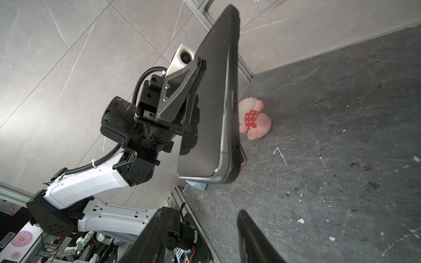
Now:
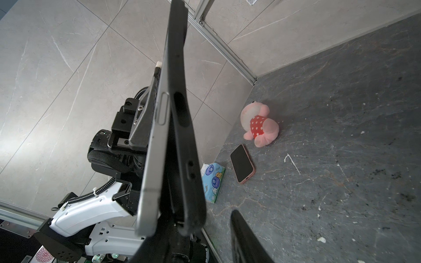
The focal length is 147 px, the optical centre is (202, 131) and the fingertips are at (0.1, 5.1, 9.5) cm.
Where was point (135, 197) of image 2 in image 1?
[139, 164]
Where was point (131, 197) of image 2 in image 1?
[134, 165]
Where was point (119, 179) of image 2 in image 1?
[125, 146]
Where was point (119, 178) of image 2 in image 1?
[126, 144]
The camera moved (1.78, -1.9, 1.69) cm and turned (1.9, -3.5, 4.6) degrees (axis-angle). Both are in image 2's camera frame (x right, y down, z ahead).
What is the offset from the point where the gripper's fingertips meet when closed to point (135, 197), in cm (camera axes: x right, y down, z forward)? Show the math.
Match in image 1: (139, 164)
Lens distortion: small, but non-square pixels can throw off triangulation
Estimated depth ≈ 26.1 cm
Right of the camera ≈ -11.9 cm
Down from the camera ≈ 10.8 cm
Offset = (right, down, depth) − fingertips = (-11.9, 10.8, 26.1) − (0.1, 5.1, 9.5) = (-12.0, 5.7, 16.6) cm
Would the fingertips close on that exact spot? no
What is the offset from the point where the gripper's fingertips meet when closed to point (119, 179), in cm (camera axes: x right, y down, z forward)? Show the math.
Match in image 1: (125, 146)
Lens distortion: small, but non-square pixels can throw off triangulation
Estimated depth ≈ 24.9 cm
Right of the camera ≈ -14.1 cm
Down from the camera ≈ 7.5 cm
Offset = (right, down, depth) − fingertips = (-14.1, 7.5, 24.9) − (0.1, 5.1, 9.5) = (-14.2, 2.4, 15.4) cm
Would the fingertips close on that exact spot? no
